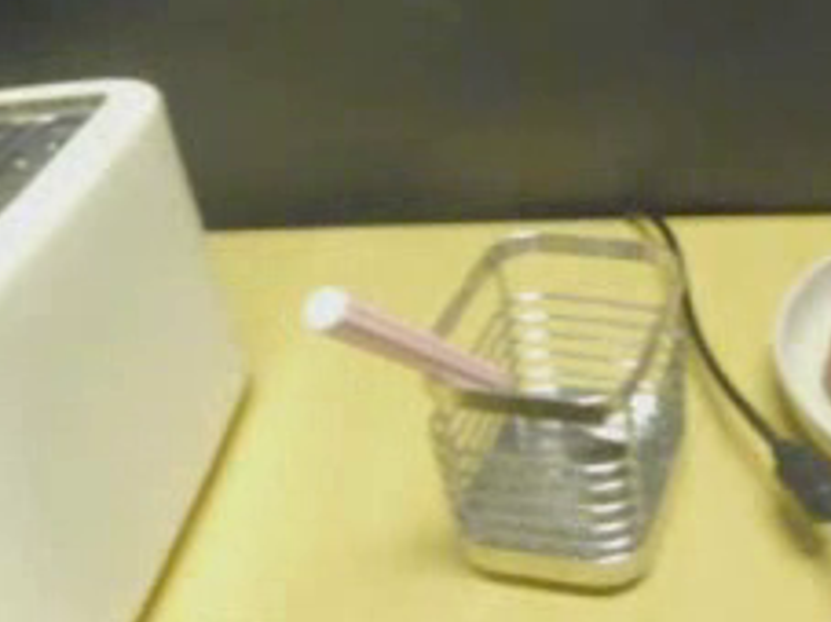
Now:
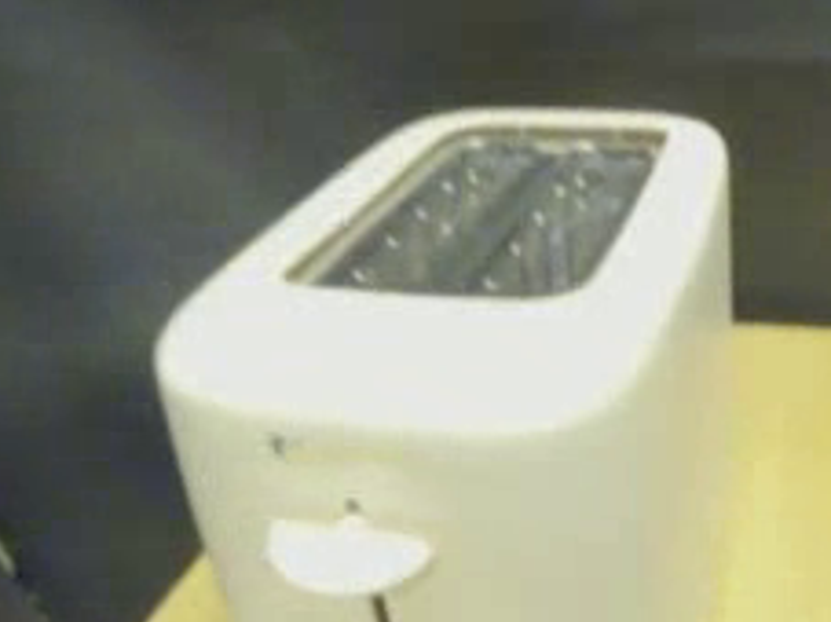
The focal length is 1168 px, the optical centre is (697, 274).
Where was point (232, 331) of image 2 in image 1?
out of view
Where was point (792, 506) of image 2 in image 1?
[317, 414]
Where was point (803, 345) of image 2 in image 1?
[371, 256]
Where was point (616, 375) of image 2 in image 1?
out of view
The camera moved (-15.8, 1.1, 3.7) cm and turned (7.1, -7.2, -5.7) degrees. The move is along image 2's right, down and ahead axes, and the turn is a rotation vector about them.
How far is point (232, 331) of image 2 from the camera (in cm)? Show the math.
Same point in image 1: out of view, so can't triangulate
Estimated depth ≈ 27.1 cm
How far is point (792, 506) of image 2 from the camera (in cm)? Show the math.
Same point in image 1: (317, 414)
Lens distortion: too large to triangulate
Estimated depth ≈ 47.8 cm
